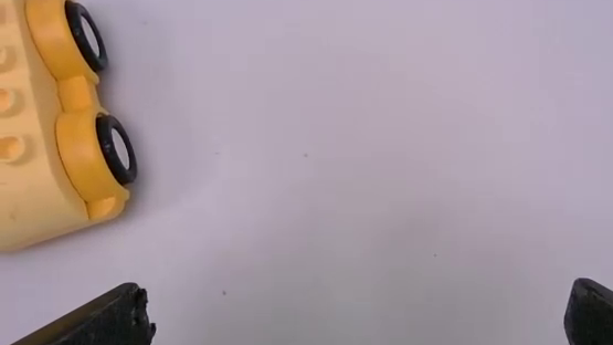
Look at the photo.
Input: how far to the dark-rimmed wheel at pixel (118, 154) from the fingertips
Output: 10.4cm.
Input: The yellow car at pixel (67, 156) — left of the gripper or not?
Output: Yes.
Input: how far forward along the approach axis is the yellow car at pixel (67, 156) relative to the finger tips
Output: 5.1cm.
